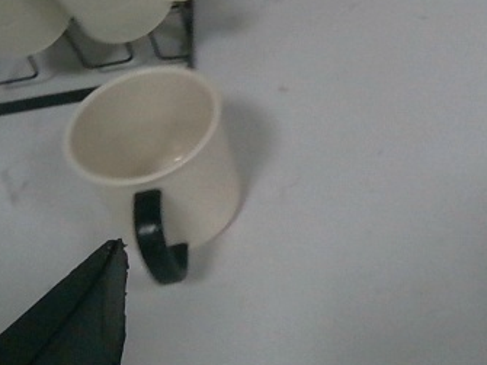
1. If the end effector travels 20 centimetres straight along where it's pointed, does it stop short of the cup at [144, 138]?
Yes
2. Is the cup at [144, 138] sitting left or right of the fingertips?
I'm going with left.
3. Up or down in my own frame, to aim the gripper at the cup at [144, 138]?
The gripper should go down.
